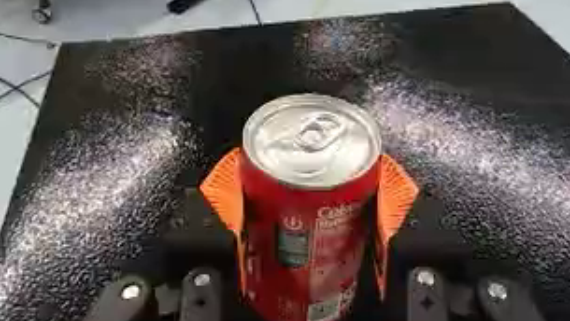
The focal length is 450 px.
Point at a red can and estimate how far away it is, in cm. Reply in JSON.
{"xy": [313, 146], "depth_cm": 13.4}
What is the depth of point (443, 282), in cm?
12.4
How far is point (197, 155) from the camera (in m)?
0.306
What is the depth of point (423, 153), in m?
0.317
